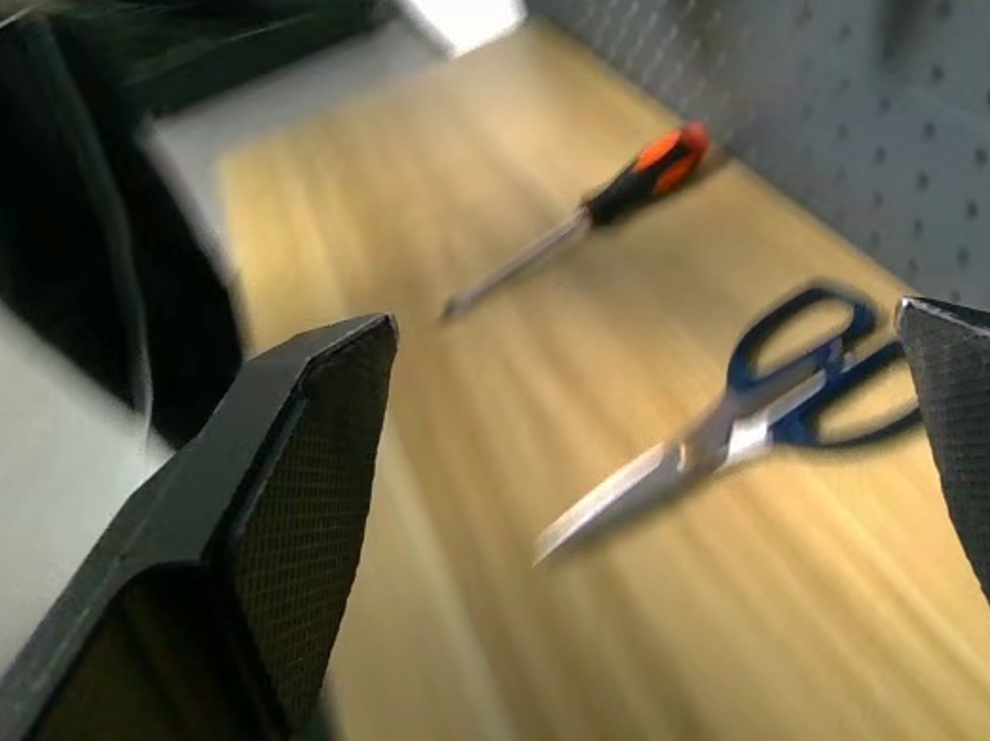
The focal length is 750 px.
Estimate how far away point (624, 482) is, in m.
0.30
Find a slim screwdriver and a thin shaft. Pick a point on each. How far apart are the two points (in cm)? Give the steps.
Slim screwdriver: at (664, 163), depth ~ 43.5 cm
Thin shaft: at (577, 224), depth ~ 43.5 cm
Gap in the image plane ~ 6.2 cm
Depth gap = 43.5 - 43.5 = 0.0 cm
Total distance = sqrt(gap in the image plane**2 + depth gap**2) = sqrt(6.2**2 + 0.0**2) = 6.2 cm
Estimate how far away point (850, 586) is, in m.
0.25
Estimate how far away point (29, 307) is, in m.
0.80
